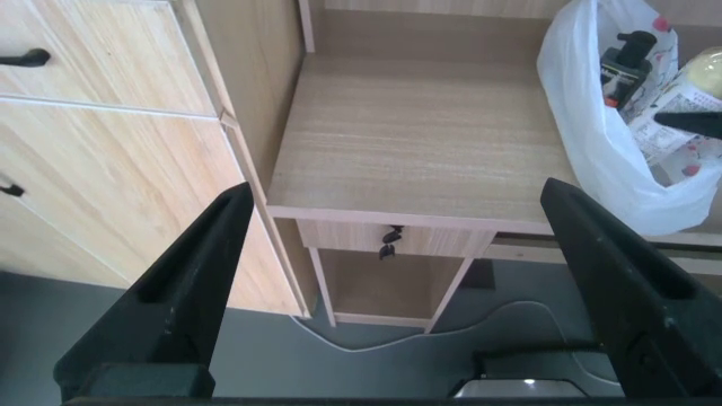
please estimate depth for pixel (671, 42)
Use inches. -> 20.9
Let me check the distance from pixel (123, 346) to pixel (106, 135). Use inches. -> 19.8
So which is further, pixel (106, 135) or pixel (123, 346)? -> pixel (106, 135)
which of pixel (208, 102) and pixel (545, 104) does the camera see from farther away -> pixel (545, 104)
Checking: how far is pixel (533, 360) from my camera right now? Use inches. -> 41.7
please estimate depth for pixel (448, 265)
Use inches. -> 31.6
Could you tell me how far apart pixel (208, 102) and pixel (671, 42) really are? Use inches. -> 25.0
